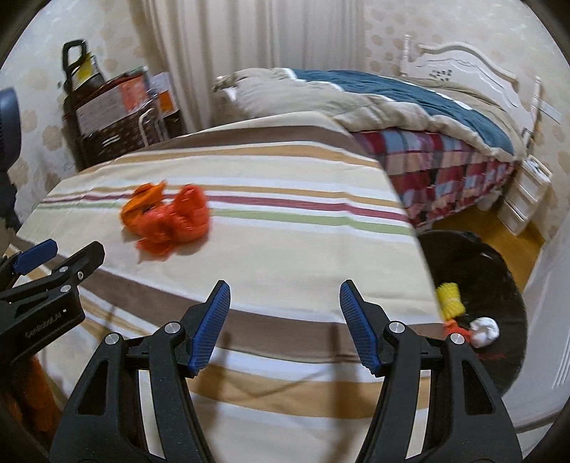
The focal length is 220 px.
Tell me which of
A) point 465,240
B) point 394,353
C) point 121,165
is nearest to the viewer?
point 394,353

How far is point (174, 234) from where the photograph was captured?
175 millimetres

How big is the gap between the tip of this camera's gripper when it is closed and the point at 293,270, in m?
0.035

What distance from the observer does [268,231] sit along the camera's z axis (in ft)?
0.637

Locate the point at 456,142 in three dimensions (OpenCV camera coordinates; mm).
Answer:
(564, -289, 518)

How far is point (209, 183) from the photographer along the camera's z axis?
0.841 ft

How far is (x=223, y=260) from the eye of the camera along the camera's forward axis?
0.173 metres

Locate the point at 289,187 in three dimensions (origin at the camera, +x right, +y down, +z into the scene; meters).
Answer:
(0.004, -0.048, 0.241)

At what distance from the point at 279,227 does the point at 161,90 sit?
5.623 ft

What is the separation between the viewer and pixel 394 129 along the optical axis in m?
0.440

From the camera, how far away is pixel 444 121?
446mm

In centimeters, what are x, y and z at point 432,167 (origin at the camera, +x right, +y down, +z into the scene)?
(44.0, -18.9, 53.5)

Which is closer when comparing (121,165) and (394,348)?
(394,348)

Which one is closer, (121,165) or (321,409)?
(321,409)

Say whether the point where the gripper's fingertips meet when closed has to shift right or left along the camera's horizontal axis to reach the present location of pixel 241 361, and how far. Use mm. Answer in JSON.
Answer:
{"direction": "left", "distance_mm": 28}

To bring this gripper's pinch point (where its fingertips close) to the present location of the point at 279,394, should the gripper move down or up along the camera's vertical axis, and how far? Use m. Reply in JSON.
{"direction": "down", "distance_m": 0.058}

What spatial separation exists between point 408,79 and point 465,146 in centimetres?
155.3

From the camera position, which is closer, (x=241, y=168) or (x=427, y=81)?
(x=241, y=168)

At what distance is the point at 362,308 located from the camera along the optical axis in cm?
8.9

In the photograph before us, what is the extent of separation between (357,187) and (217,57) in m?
1.861

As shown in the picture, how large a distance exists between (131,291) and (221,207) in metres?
0.123

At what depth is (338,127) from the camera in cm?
30.3

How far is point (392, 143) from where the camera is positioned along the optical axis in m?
0.437

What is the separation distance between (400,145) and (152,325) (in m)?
0.560

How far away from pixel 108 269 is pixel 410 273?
277 mm

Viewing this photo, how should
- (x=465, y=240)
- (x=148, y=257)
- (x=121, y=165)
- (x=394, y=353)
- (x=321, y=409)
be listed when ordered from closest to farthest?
1. (x=394, y=353)
2. (x=321, y=409)
3. (x=148, y=257)
4. (x=465, y=240)
5. (x=121, y=165)

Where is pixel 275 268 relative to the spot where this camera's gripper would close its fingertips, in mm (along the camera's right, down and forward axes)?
(-9, -7, 36)
